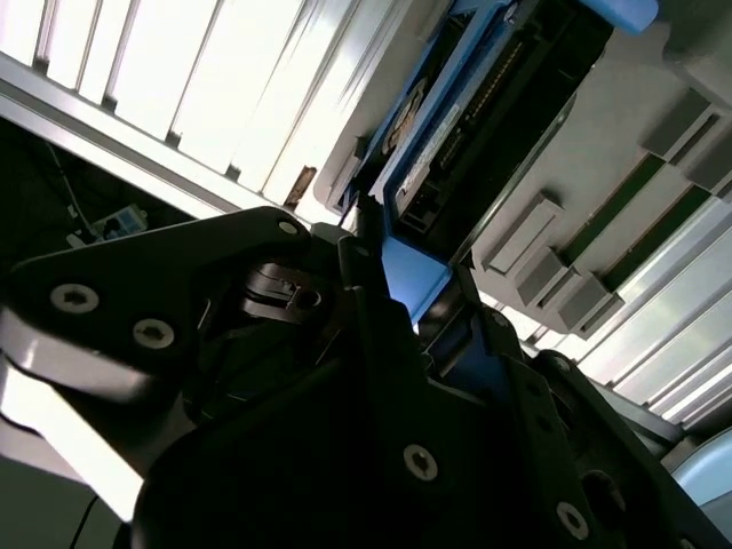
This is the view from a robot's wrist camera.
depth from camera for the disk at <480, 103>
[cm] The disk at <480, 103> sits about 10.6 centimeters away.
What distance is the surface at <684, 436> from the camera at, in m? 0.372 meters.
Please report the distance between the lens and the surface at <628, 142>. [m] Around 0.253 meters.
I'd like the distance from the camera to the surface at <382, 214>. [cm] Roughly 13.5 centimeters.
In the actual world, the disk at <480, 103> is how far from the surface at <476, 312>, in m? Roughly 0.053 meters in a straight line.
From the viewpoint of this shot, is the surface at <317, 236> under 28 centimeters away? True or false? True.
